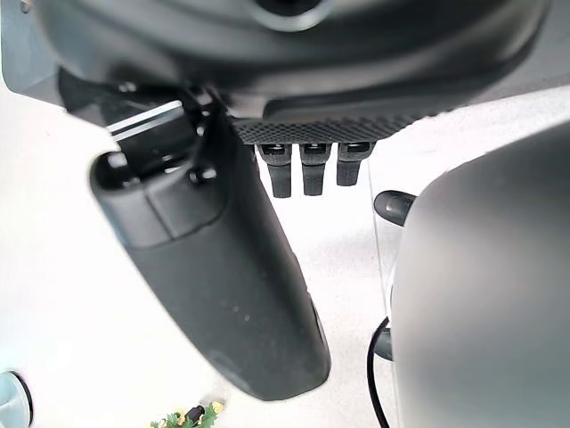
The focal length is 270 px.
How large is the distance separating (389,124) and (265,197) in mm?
37

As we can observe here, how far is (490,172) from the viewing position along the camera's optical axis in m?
0.101

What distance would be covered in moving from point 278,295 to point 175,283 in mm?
27

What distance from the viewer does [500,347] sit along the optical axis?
108 millimetres

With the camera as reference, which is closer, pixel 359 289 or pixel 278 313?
pixel 278 313

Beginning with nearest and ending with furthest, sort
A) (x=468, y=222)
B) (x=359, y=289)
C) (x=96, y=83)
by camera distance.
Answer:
1. (x=96, y=83)
2. (x=468, y=222)
3. (x=359, y=289)

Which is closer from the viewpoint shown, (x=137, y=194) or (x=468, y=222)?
(x=137, y=194)

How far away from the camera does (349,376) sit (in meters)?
0.566

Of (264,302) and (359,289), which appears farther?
(359,289)

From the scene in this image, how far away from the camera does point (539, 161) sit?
0.093 meters

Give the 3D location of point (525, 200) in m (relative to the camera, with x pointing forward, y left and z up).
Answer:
(0.088, -0.080, 0.007)

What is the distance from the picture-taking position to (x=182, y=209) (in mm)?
54

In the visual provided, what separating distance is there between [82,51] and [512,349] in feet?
0.521

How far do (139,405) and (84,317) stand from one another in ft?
0.982

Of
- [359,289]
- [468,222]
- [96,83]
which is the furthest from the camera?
[359,289]

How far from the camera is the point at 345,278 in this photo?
578mm

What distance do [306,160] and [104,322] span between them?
2.854ft

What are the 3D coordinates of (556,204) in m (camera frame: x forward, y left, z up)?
(0.084, -0.086, 0.006)

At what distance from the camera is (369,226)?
566 mm

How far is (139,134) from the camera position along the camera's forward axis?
0.051 meters

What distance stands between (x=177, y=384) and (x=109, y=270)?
367mm

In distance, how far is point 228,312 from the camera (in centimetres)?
6.9

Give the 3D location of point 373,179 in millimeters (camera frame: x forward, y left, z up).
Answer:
(566, -189, 90)
